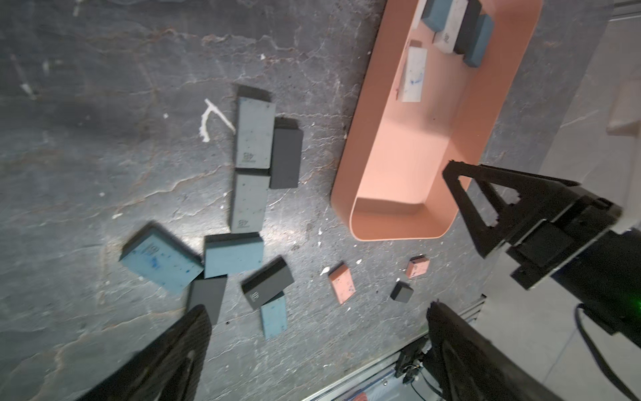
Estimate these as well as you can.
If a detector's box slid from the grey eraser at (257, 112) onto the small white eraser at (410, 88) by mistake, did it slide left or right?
Right
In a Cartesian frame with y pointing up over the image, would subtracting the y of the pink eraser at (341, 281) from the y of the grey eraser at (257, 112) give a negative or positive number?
Positive
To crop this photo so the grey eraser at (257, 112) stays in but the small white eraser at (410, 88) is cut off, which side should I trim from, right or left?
Right
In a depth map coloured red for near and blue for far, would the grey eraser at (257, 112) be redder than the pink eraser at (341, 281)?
Yes
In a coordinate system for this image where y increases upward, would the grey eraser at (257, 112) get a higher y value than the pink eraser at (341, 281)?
Yes
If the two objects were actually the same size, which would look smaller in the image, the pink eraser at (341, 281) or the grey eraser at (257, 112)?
The pink eraser
